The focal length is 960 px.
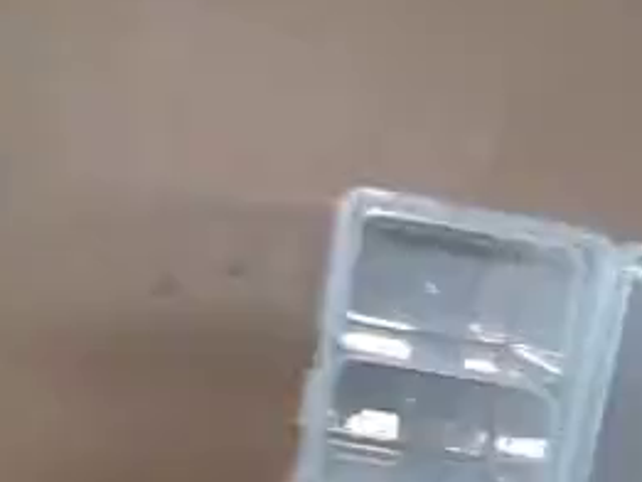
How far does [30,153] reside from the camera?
459mm

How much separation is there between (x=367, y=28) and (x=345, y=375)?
0.542ft

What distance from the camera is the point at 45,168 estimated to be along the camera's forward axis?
46.0 cm

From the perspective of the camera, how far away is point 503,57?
46.5cm

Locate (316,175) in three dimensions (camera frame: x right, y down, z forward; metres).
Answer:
(-0.003, -0.030, 0.463)

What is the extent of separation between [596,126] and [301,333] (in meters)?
0.17

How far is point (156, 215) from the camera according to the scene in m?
0.46

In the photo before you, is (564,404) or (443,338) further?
(443,338)

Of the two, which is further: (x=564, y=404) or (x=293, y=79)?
(x=293, y=79)

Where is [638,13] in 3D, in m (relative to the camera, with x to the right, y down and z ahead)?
(0.148, -0.106, 0.466)

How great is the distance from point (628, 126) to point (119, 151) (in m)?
0.24

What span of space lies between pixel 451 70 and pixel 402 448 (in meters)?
0.18

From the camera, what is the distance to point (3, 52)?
0.46 m

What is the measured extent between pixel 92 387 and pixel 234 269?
9.1 centimetres

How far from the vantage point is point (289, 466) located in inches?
18.24

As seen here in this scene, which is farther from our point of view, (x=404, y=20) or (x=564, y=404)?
(x=404, y=20)

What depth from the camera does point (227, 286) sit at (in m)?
0.46

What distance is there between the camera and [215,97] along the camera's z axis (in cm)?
46.2

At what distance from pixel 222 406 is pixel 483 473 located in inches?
5.08

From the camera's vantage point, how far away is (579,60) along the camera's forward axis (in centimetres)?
46.6

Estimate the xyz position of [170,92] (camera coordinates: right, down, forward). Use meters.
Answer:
(-0.072, -0.070, 0.461)
